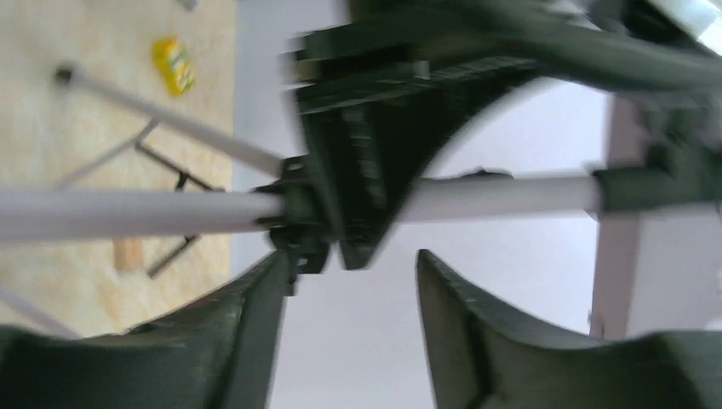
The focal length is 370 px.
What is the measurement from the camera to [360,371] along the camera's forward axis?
0.613m

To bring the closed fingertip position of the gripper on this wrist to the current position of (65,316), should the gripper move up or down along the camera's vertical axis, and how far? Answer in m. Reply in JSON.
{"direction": "down", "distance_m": 0.079}

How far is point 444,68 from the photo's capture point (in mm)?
128

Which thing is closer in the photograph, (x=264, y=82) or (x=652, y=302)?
(x=652, y=302)

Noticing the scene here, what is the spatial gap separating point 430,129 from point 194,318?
10.4 centimetres

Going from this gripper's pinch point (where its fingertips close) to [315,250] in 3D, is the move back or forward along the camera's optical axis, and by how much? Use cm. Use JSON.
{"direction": "forward", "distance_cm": 2.8}

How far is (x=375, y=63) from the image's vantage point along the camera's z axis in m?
0.130

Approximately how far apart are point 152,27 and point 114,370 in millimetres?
542

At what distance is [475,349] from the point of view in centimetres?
7.7

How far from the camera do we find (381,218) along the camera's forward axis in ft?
0.540

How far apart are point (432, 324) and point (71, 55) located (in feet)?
1.392

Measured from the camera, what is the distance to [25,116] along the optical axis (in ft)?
1.009

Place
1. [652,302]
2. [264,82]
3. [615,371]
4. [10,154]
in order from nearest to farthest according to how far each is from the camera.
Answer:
[615,371], [652,302], [10,154], [264,82]

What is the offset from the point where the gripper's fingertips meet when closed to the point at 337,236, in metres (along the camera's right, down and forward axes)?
(-0.007, -0.007, 0.021)

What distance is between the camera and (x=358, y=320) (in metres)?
0.628

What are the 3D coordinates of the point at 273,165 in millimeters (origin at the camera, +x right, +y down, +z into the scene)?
(-47, -22, 200)

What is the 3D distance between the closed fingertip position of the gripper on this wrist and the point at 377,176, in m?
0.035

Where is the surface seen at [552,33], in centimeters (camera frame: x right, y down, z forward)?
(6.0, -5.5, 11.5)

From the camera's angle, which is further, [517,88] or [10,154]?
[10,154]

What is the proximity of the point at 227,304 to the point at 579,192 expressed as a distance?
150 millimetres

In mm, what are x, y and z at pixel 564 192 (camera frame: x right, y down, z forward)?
(89, -6, 161)

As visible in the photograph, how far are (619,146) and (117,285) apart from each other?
18.03 inches

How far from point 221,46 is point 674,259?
67.4 centimetres

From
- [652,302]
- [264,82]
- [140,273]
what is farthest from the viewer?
[264,82]

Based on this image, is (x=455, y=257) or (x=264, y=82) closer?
(x=455, y=257)

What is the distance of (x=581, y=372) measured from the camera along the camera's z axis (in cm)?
4.6

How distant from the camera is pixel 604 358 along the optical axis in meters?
0.042
